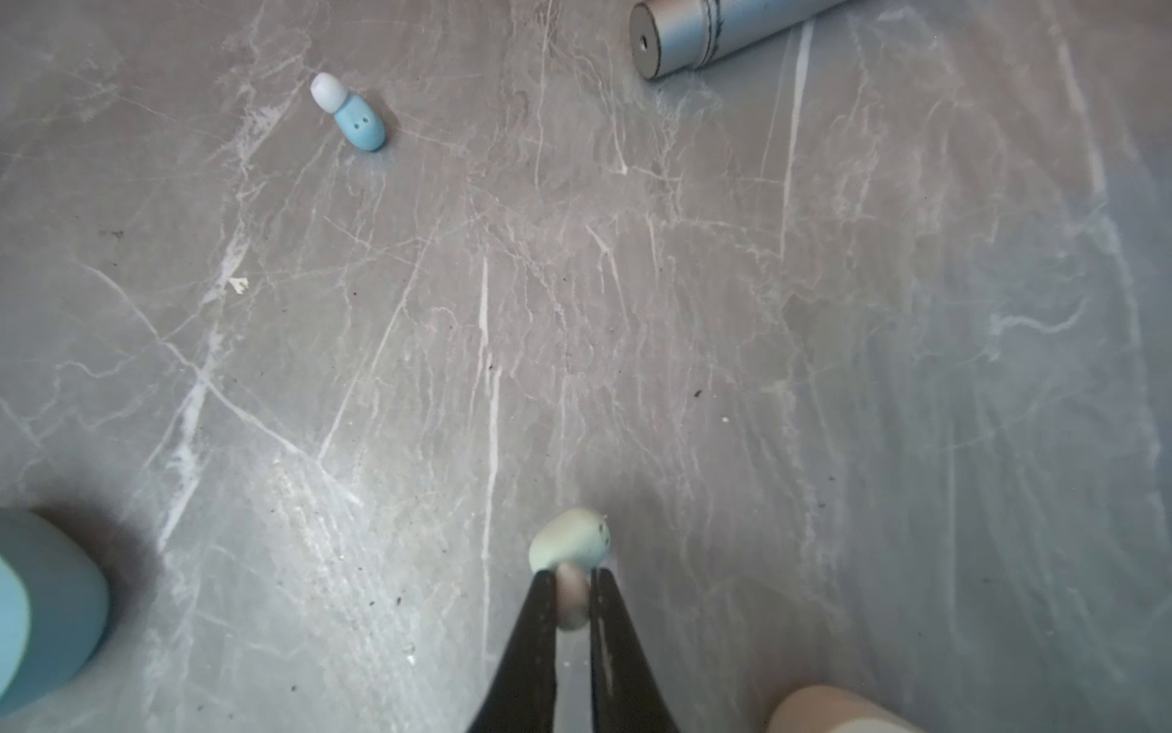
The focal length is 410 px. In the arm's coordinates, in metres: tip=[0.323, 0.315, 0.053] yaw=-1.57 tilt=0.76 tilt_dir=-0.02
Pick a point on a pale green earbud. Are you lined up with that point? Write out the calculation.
Pale green earbud: at (571, 539)
Spot straight below the gripper: (568, 588)
Gap right in the image ≈ 0.001 m
Gap up in the image ≈ 0.010 m
Image right, in the arm's axes = (cos(yaw), sin(yaw)) = (cos(-1.57), sin(-1.57)) = (0.001, -1.000)
Image up, in the arm's axes = (-sin(yaw), cos(yaw)) = (1.000, 0.001)
Move = gap right × image right + gap up × image up = 0.001 × (0.001, -1.000) + 0.010 × (1.000, 0.001) = (0.010, -0.001) m
Target = tip + move = (0.323, 0.315) + (0.010, -0.001) = (0.333, 0.314) m
Distance to move = √(0.010² + (-0.001)²) = 0.010 m
Lined up (within 0.02 m)? 0.010 < 0.02, so yes
